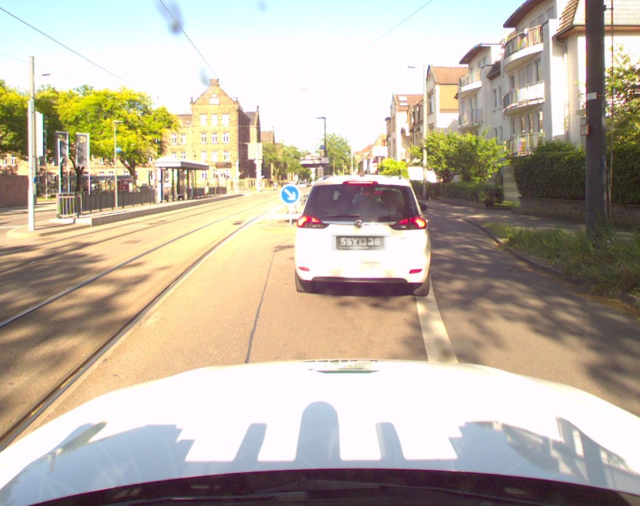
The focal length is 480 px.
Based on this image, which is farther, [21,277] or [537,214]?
[537,214]

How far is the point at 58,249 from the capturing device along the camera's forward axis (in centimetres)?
1198

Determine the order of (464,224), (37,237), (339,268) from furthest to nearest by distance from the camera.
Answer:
1. (464,224)
2. (37,237)
3. (339,268)

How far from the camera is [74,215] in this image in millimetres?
18094

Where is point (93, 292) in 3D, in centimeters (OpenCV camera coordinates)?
(-324, 51, 712)

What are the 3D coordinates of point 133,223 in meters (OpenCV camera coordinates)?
(-7.43, -1.24, 19.38)

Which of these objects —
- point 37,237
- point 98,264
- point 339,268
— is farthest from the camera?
point 37,237

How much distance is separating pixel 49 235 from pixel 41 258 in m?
5.03

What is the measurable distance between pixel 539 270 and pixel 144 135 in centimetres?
5284

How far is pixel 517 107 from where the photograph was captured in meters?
26.1

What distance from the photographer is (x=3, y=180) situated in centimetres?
3140

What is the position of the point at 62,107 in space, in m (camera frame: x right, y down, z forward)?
(-28.20, -15.83, 51.35)

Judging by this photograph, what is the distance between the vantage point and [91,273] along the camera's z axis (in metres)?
8.55

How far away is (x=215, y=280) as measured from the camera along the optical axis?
7637 mm

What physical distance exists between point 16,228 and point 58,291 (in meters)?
12.4

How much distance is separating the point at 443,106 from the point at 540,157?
33.4 meters

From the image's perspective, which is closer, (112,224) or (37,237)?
(37,237)

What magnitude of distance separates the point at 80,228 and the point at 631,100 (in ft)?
71.1

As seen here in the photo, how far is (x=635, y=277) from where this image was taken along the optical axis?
19.7 ft

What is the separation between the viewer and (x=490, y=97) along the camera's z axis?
32.6 metres

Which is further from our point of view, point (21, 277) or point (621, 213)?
point (621, 213)

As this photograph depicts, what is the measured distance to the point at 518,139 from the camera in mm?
26149

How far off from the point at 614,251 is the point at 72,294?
799 centimetres
